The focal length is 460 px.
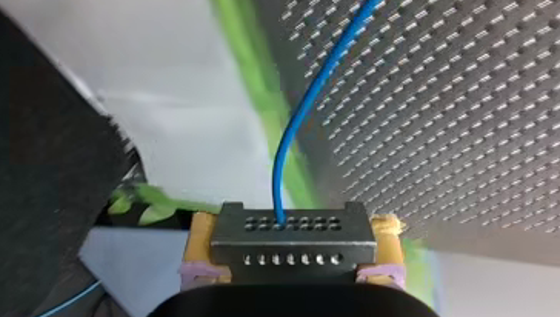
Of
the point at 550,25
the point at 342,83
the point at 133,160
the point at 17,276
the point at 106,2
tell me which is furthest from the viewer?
the point at 133,160

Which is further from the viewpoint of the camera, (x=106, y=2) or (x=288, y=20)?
(x=106, y=2)

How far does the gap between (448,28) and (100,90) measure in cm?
44.9

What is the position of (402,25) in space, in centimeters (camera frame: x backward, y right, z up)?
(-35.3, 9.3, 10.1)

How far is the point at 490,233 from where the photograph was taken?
490 mm

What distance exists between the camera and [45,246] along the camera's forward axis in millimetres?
564

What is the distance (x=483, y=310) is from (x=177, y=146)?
463mm

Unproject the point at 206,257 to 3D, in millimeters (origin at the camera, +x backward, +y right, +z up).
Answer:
(-116, -18, -25)

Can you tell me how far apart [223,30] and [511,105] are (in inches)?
9.99

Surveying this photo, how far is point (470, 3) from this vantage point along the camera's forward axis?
12.64 inches

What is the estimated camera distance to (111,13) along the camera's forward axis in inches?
19.01

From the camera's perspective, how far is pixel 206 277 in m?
0.11

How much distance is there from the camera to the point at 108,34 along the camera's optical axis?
20.22 inches

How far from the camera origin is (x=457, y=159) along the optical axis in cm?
43.1

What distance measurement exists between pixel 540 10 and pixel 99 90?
51.2 cm

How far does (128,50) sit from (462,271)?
0.47 metres

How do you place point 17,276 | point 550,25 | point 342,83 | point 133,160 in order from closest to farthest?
point 550,25 < point 342,83 < point 17,276 < point 133,160

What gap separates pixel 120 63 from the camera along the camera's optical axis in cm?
54.6

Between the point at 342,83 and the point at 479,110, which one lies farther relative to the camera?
the point at 342,83

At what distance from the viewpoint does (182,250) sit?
0.74 m

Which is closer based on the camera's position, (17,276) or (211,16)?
(211,16)

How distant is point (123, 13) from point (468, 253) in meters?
0.46

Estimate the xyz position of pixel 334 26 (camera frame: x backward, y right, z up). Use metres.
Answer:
(-0.377, 0.044, 0.107)
